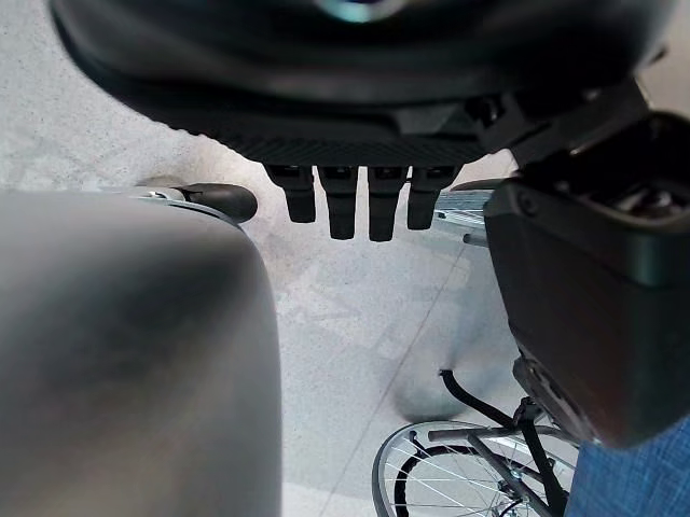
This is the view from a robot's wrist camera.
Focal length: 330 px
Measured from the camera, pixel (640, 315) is 5.4 centimetres away.
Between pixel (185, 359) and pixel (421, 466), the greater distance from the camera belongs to pixel (421, 466).
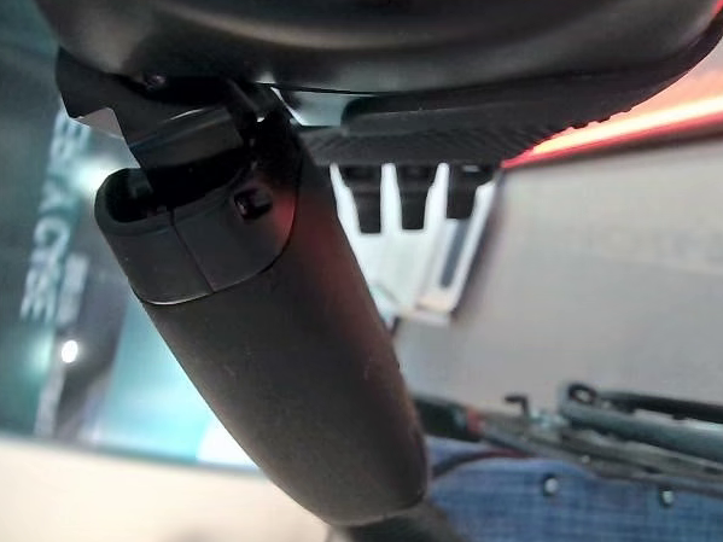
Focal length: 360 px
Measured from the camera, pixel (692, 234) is 67.6 centimetres away.
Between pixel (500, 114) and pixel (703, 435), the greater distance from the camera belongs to pixel (703, 435).
